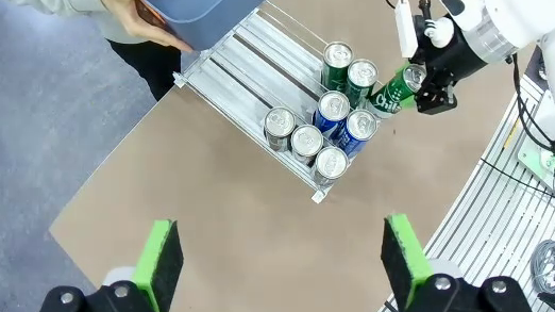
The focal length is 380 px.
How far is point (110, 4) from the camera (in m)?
0.497
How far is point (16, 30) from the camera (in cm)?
182.5
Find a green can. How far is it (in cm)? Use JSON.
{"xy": [385, 102], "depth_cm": 62.5}
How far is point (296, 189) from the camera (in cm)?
70.9
